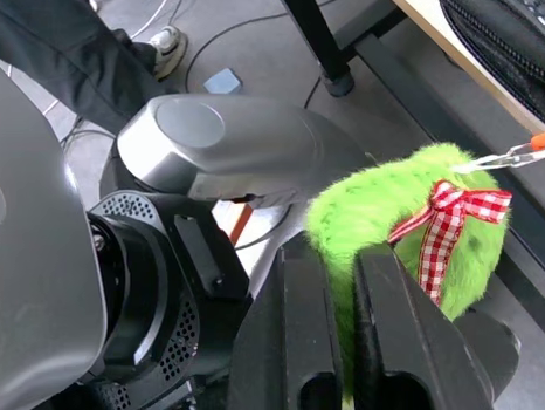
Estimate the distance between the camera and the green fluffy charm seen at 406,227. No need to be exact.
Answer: 4 in.
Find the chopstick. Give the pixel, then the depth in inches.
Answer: This image doesn't seem to have a chopstick in it.
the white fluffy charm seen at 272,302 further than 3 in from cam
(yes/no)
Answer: This photo doesn't show any white fluffy charm.
